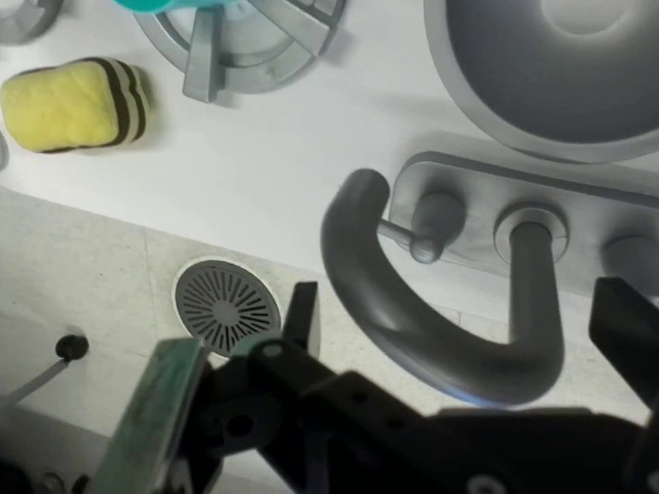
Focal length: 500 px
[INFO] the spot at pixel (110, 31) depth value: 34.3 cm
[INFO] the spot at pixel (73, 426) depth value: 189.0 cm
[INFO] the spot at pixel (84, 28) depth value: 34.9 cm
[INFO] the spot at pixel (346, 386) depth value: 9.4 cm
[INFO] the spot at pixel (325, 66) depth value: 30.2 cm
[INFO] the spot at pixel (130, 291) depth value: 146.6 cm
